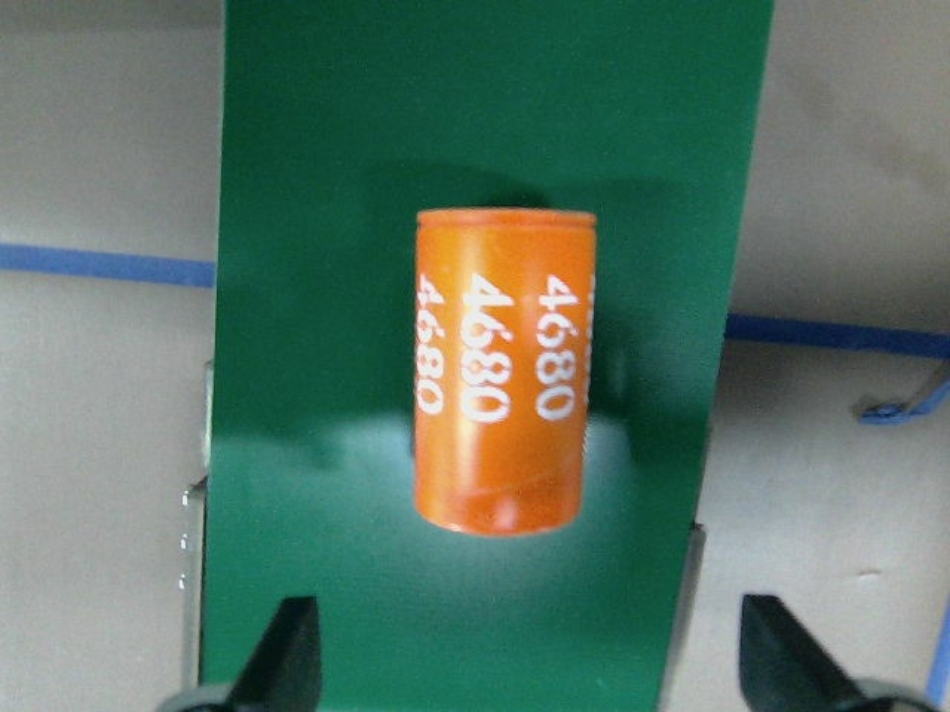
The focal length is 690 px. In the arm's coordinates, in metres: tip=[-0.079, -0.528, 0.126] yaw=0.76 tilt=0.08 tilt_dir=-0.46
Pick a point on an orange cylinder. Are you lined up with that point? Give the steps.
Orange cylinder: pixel (502, 273)
Spot straight below the gripper: (500, 442)
Offset right in the picture ~ -0.005 m
Offset up in the picture ~ 0.077 m
Picture right, in the arm's axes = (cos(yaw), sin(yaw)) = (cos(0.76), sin(0.76)) = (0.725, 0.689)
Picture up, in the arm's axes = (-sin(yaw), cos(yaw)) = (-0.689, 0.725)
Move = offset right * picture right + offset up * picture up = -0.005 * (0.725, 0.689) + 0.077 * (-0.689, 0.725) = (-0.057, 0.052) m
New position = tip + move = (-0.079, -0.528) + (-0.057, 0.052) = (-0.136, -0.476) m
Length of the move = sqrt((-0.057)**2 + 0.052**2) = 0.077 m
Lined up (within 0.02 m)? 0.077 >= 0.02, so no
